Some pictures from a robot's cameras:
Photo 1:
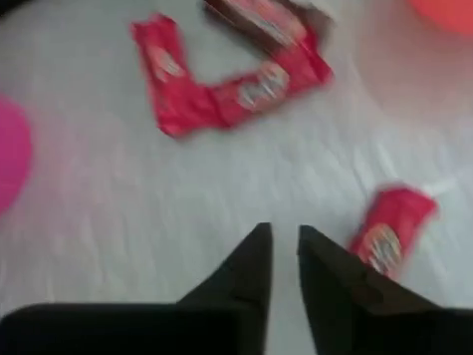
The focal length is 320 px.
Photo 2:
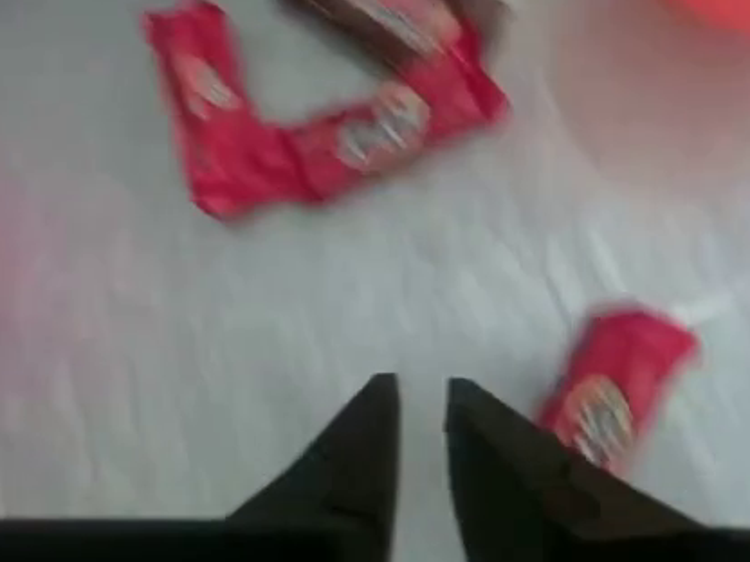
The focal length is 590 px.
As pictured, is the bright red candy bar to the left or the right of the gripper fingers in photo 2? right
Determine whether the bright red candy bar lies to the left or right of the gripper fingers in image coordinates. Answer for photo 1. right
